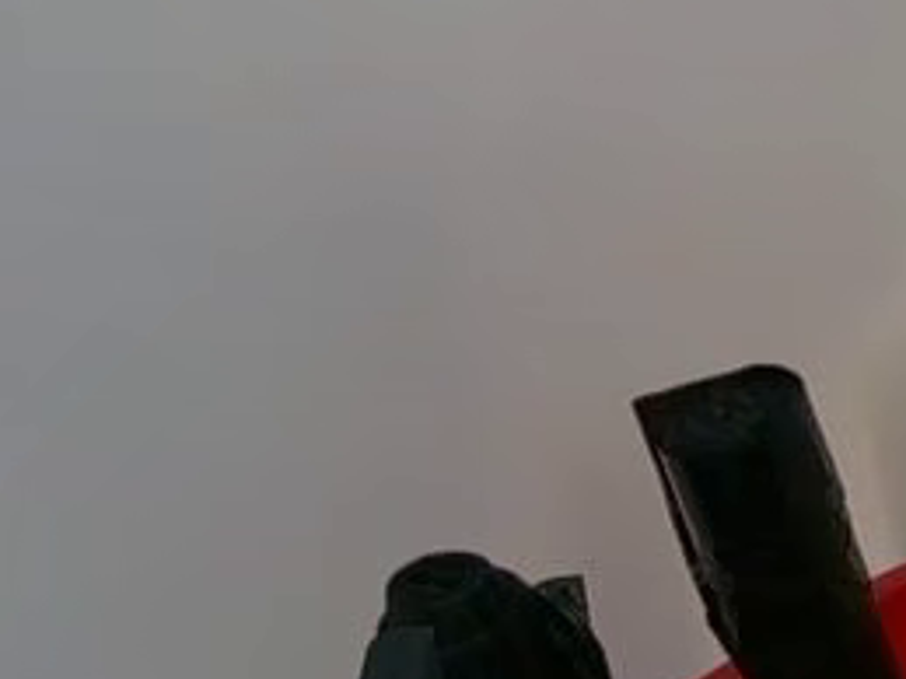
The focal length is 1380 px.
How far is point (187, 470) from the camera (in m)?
0.438
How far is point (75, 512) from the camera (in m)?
0.424
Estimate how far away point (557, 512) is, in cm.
49.7
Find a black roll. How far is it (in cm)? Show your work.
Position in the image: (753, 498)
Edges: (737, 661), (877, 615)
Apparent size = sqrt((877 - 737)^2 + (661 - 615)^2) = 147 px
Actual size: about 4.2 cm
Distance from the camera = focal length * actual size / apparent size = 1380 * 4.2 / 147 = 39.4 cm
